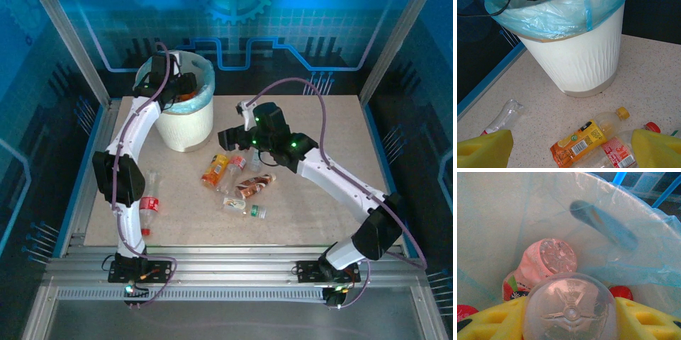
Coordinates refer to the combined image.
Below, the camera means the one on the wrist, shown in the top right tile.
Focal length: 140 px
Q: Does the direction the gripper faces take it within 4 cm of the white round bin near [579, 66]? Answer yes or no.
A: yes
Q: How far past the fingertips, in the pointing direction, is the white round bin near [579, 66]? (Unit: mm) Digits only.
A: 211
